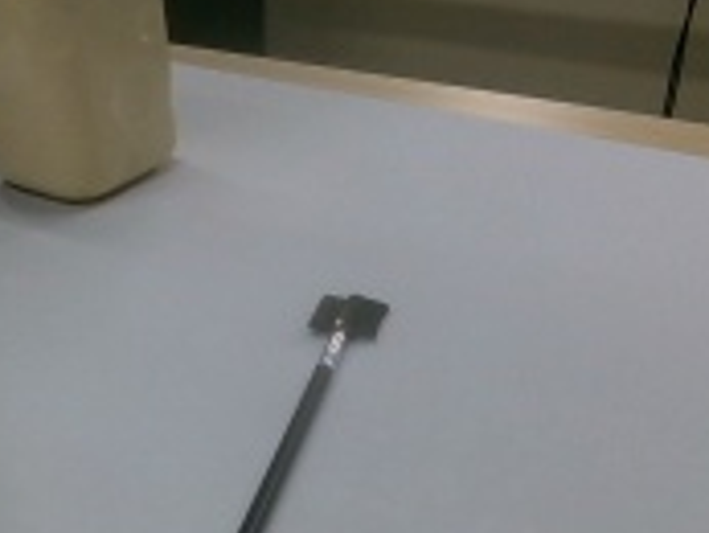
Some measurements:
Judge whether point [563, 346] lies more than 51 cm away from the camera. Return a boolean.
false

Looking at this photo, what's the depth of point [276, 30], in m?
It's 1.839 m away.

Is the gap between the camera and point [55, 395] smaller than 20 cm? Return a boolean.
false

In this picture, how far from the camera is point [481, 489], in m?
Its depth is about 0.258 m.

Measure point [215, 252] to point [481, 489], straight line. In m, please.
approx 0.177 m

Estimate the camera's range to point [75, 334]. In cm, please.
33.2 cm from the camera.

